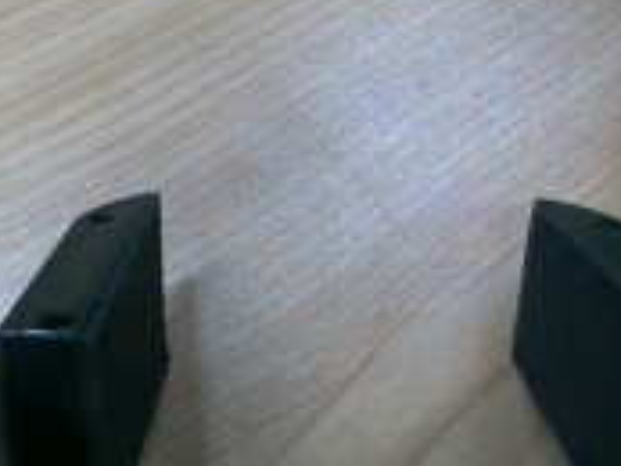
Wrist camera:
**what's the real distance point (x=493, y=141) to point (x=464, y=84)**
My estimate is 1 centimetre.

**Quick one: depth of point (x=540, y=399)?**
About 10 centimetres from the camera.

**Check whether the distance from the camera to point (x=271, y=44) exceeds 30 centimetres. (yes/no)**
No

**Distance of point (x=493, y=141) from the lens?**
Around 12 centimetres.

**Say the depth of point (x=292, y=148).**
Close to 12 centimetres.

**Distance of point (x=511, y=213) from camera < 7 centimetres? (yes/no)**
No

